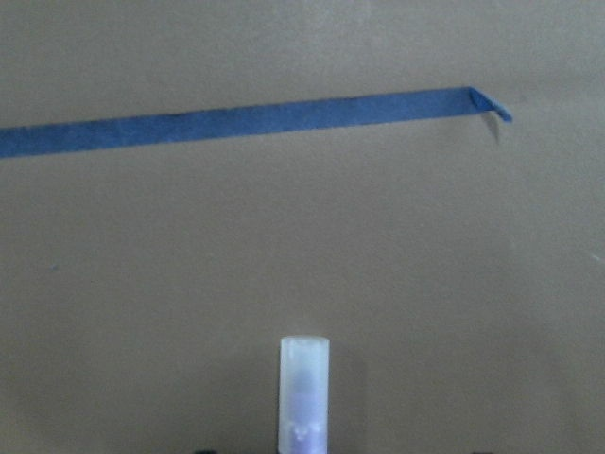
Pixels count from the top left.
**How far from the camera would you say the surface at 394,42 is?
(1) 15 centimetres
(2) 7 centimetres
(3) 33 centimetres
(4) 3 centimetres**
(1) 15 centimetres

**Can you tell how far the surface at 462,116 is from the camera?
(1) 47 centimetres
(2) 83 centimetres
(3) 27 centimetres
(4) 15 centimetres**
(4) 15 centimetres

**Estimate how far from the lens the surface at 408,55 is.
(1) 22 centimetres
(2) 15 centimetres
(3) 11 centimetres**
(2) 15 centimetres

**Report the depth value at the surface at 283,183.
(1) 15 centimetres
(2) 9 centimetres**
(1) 15 centimetres

